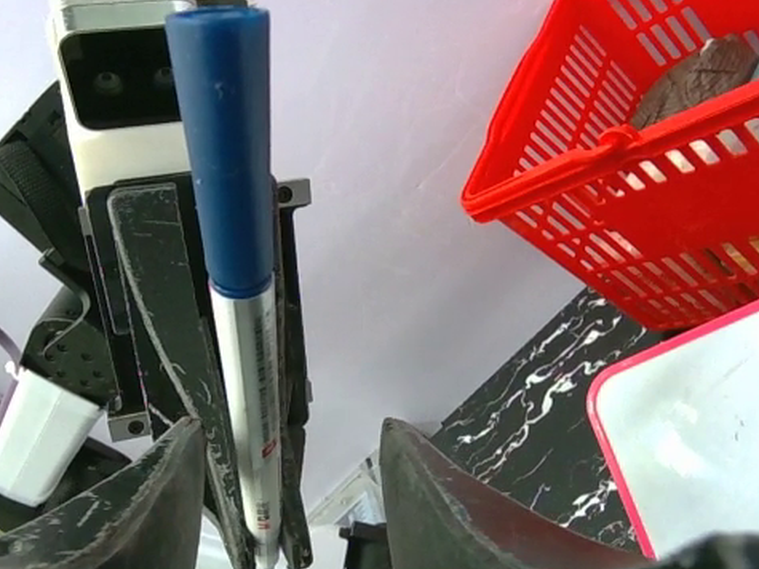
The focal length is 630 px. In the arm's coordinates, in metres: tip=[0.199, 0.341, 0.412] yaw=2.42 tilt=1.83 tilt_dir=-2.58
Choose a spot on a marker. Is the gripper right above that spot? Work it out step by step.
Marker: pixel (221, 42)
Where the gripper would land: (296, 438)
Gap right in the image: about 0.055 m (measured parallel to the ground, though from here the point appears left of the landing spot)
Gap up in the image: about -0.019 m (measured parallel to the ground, though from here the point appears above the landing spot)
Image right, in the arm's axes = (cos(yaw), sin(yaw)) = (cos(2.42), sin(2.42)) = (-0.751, 0.661)
Image up, in the arm's axes = (-sin(yaw), cos(yaw)) = (-0.661, -0.751)
Move = gap right * image right + gap up * image up = 0.055 * (-0.751, 0.661) + (-0.019) * (-0.661, -0.751) = (-0.029, 0.051) m
New position = tip + move = (0.199, 0.341) + (-0.029, 0.051) = (0.170, 0.392) m
Distance to move = sqrt((-0.029)^2 + 0.051^2) = 0.059 m
Lined up (within 0.02 m)? 0.059 >= 0.02, so no
